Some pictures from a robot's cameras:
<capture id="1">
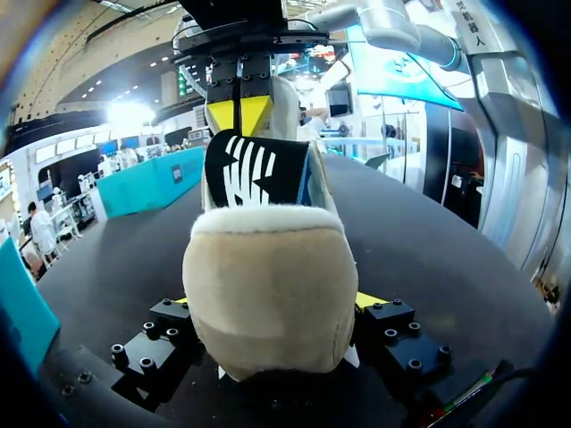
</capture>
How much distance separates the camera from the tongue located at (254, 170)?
around 0.085 m
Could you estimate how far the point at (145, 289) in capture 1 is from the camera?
around 0.168 m
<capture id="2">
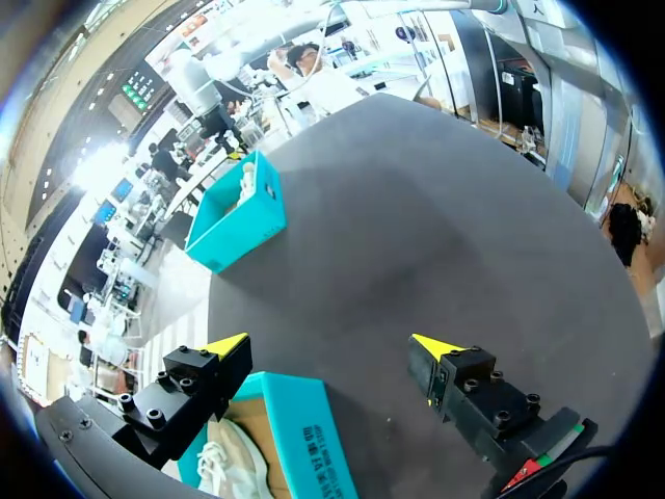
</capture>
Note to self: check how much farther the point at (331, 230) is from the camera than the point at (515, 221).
around 0.209 m
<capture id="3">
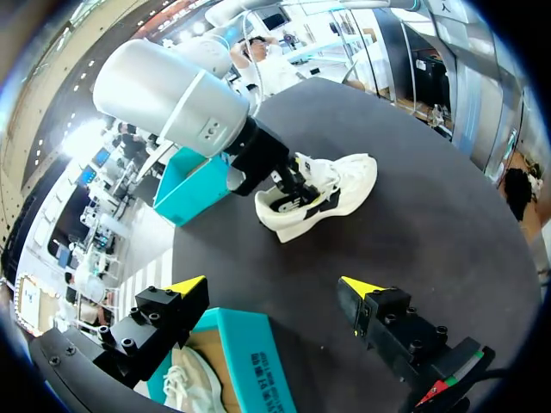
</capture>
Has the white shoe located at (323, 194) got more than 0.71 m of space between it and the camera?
no
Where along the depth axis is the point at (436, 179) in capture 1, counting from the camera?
around 1.434 m
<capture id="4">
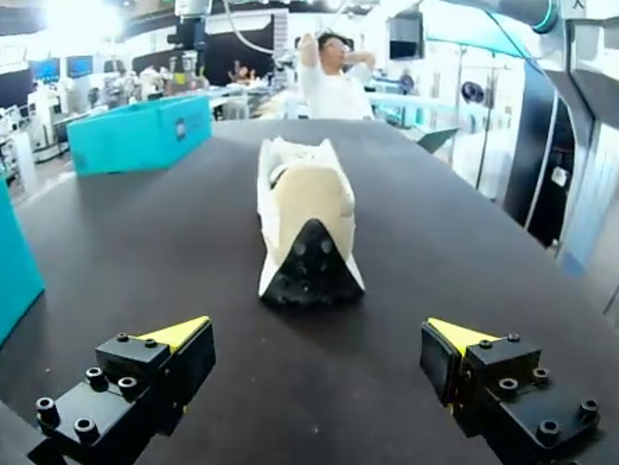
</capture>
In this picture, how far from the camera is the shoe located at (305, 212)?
around 0.211 m
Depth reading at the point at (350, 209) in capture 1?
around 0.320 m
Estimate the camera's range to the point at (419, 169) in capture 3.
around 0.329 m
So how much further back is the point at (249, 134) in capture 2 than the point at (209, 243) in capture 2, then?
around 1.637 m
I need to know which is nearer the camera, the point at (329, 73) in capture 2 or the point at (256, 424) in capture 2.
the point at (256, 424) in capture 2
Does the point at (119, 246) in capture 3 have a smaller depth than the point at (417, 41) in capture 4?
yes
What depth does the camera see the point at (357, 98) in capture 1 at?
around 4.041 m
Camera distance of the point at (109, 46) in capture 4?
around 4.134 m
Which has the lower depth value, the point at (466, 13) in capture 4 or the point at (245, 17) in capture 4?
the point at (466, 13) in capture 4
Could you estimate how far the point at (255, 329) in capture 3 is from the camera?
around 0.270 m
